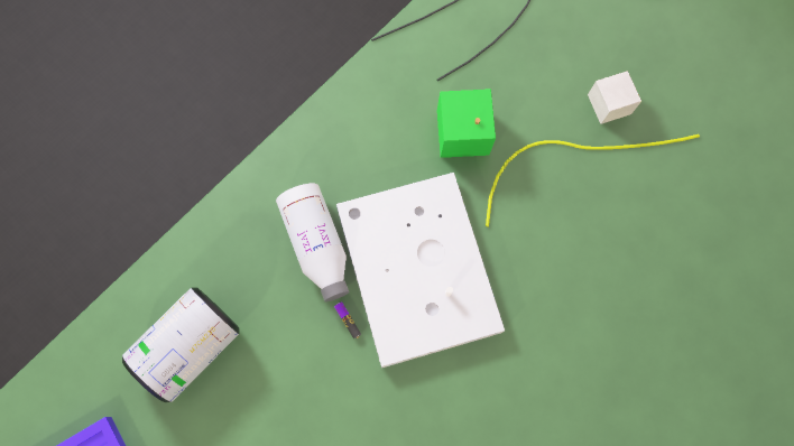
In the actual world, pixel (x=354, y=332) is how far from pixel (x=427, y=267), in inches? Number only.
4.4
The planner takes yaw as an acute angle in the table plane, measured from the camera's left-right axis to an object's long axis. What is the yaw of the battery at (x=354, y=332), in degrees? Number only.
58
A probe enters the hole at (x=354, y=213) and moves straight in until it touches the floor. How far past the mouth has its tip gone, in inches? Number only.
0.4
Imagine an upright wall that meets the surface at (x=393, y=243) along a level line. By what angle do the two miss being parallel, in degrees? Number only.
90
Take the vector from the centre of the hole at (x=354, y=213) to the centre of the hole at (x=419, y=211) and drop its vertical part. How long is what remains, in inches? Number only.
3.0
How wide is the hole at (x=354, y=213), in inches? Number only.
0.6
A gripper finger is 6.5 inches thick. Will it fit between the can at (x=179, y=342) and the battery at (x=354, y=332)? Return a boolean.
False
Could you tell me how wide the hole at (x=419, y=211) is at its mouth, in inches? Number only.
0.5
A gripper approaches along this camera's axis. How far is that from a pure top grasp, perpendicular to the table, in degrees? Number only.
14
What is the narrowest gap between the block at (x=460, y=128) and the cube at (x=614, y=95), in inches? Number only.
5.2
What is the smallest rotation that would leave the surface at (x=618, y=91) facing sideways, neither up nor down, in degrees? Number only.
90
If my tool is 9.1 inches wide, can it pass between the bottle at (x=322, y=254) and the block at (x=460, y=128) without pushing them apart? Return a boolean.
False
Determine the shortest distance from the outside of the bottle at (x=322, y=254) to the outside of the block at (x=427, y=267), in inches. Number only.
0.2
